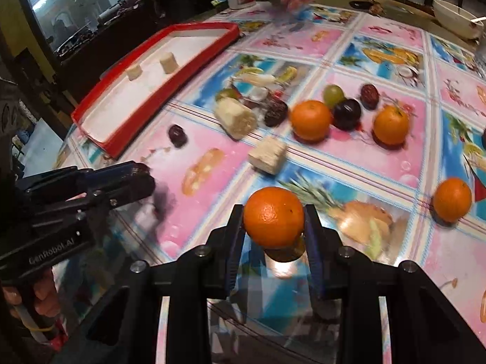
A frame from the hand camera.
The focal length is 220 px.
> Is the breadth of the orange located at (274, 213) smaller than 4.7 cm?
Yes
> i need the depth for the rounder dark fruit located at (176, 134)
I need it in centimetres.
Approximately 20.1 cm
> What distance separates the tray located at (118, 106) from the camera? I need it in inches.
Approximately 10.9 in
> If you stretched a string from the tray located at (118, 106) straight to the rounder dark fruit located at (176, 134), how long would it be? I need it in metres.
Approximately 0.182 m
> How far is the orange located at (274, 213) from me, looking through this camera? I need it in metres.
Approximately 0.100 m
